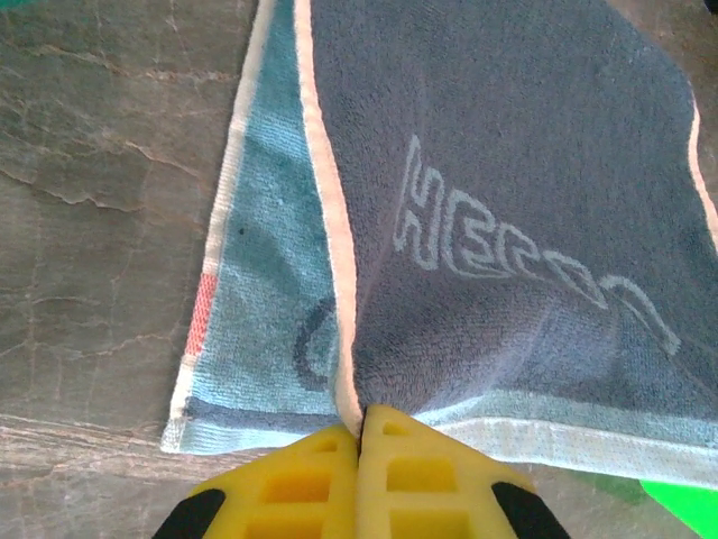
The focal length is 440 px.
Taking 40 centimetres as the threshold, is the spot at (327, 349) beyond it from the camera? no
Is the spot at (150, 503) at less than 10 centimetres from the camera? no
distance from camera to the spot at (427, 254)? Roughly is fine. 18 centimetres
